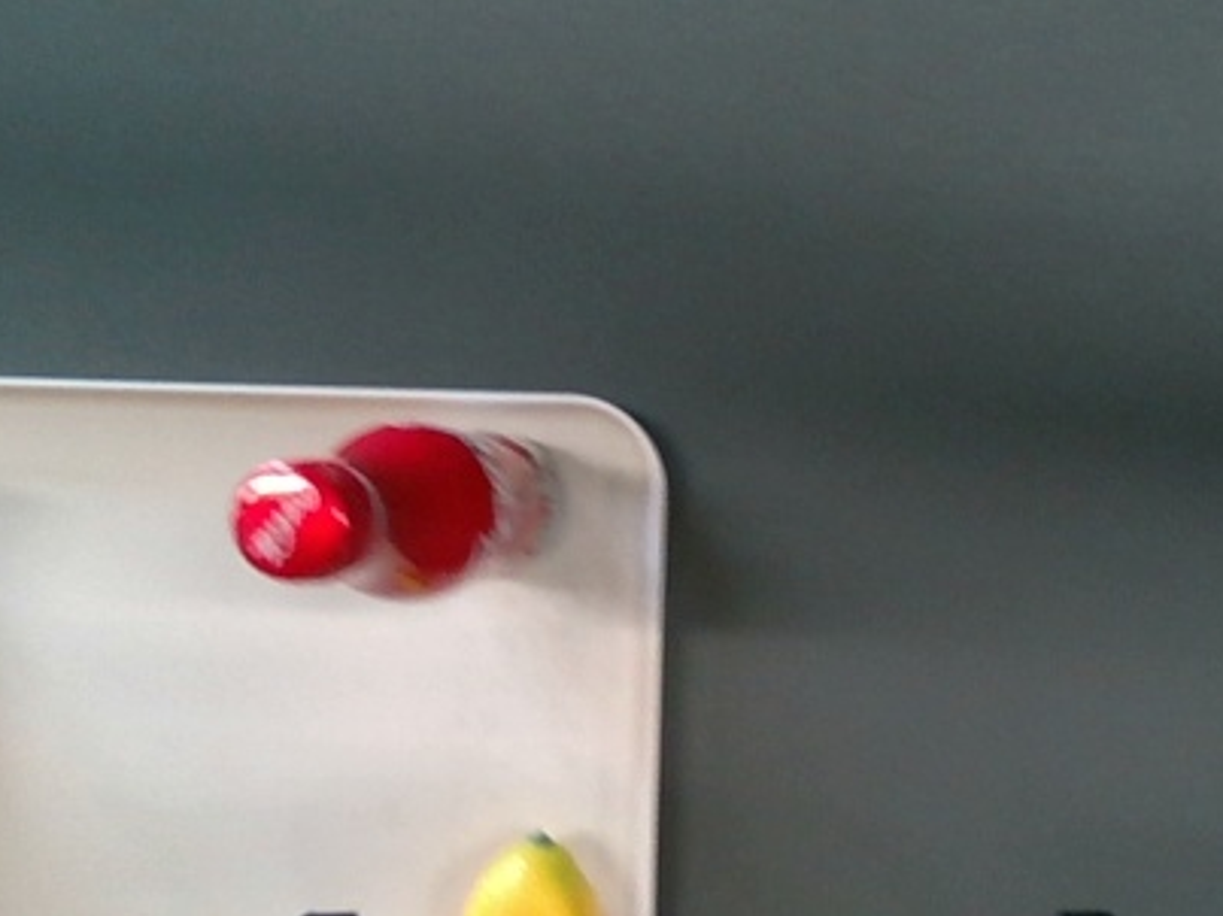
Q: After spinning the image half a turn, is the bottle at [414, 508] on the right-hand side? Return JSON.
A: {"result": "yes"}
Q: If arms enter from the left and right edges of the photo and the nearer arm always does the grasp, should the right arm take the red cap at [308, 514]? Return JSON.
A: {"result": "no"}
